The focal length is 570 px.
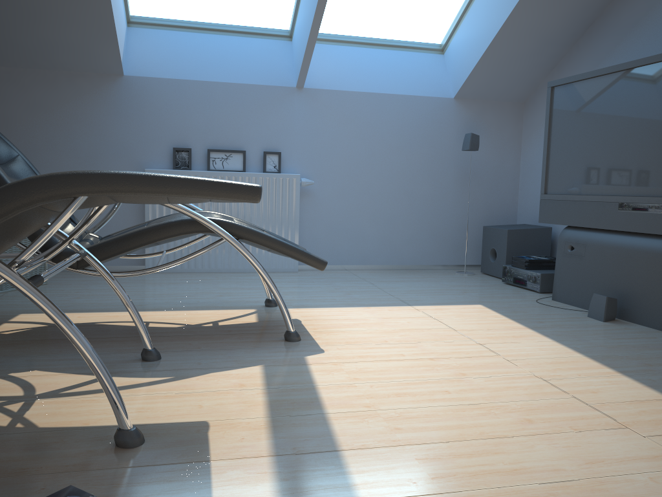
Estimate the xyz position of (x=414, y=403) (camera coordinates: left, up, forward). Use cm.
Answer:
(-27, -50, 186)

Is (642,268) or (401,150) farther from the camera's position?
(401,150)

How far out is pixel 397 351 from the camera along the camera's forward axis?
2466mm

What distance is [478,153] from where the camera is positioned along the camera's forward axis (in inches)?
200

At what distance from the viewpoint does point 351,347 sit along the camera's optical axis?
251cm

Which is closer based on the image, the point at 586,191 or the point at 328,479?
the point at 328,479

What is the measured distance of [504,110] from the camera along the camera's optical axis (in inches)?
201

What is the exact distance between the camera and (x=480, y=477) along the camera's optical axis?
1.39 metres

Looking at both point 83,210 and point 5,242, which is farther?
point 83,210

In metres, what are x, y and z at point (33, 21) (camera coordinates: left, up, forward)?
(1.97, 1.50, 3.79)

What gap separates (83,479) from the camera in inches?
52.2

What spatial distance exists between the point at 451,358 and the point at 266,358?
764 millimetres

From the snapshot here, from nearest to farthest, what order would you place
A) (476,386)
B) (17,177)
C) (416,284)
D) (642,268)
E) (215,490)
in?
1. (215,490)
2. (476,386)
3. (17,177)
4. (642,268)
5. (416,284)

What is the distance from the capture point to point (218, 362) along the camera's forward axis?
2240 millimetres

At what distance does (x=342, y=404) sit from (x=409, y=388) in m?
0.29

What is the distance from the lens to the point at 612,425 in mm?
1728

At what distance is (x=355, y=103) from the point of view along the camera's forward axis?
4794 mm

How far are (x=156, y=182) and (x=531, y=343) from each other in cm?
190

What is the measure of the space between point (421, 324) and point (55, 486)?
6.60 ft

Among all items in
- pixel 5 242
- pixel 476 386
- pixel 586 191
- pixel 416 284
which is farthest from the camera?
pixel 416 284

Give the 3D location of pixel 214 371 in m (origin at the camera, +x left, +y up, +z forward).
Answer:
(0.43, -0.46, 2.13)

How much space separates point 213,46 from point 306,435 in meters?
3.85

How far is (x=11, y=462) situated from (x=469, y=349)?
5.86 ft
